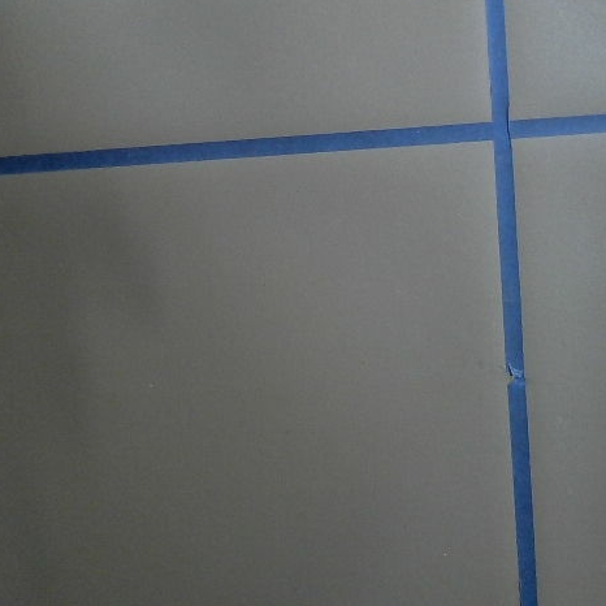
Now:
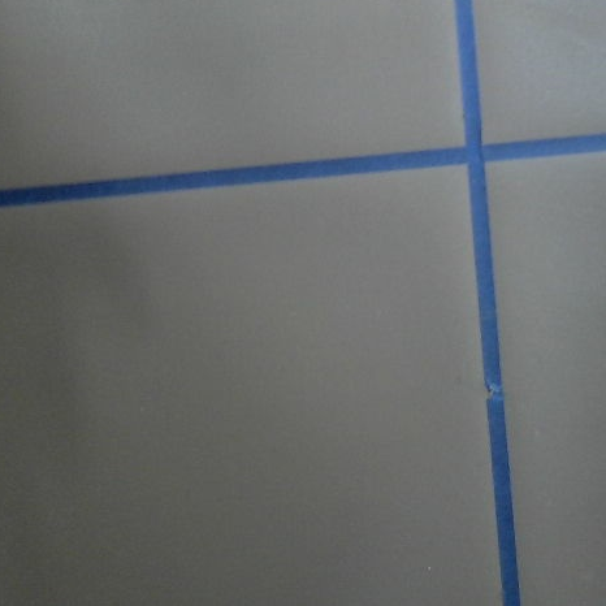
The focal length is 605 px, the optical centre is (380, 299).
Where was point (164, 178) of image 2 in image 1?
[177, 148]
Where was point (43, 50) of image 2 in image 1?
[52, 10]
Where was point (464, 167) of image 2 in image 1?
[490, 143]
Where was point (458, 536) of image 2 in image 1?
[475, 524]
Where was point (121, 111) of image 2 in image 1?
[133, 77]
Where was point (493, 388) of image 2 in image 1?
[515, 373]
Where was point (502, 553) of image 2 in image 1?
[520, 542]
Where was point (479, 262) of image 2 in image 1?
[503, 242]
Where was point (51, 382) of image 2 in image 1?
[56, 359]
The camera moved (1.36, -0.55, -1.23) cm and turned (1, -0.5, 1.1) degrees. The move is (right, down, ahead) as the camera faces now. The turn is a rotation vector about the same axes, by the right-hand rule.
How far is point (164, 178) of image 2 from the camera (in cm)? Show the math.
Match in image 1: (177, 148)
Lens distortion: small
With the camera's turn undone = (177, 148) rotated by (-1, 0.5, -1.1) degrees = (181, 163)
Parallax in x = 181 - 164 = 17 px
Pixels from centre = 181 - 380 = -199 px
Depth = (focal length · move right - pixels from centre · move ahead) / parallax = (605 · 1.36 - (-199) · (-1.23)) / 17 = (822.8 - 244.77) / 17 = 578.03 / 17 = 34.0 cm
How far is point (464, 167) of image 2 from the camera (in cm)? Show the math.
Match in image 1: (490, 143)
Lens distortion: small
With the camera's turn undone = (490, 143) rotated by (-1, 0.5, -1.1) degrees = (492, 152)
Parallax in x = 492 - 464 = 28 px
Pixels from centre = 492 - 380 = 112 px
Depth = (focal length · move right - pixels from centre · move ahead) / parallax = (605 · 1.36 - 112 · (-1.23)) / 28 = (822.8 - (-137.76)) / 28 = 960.56 / 28 = 34.3 cm
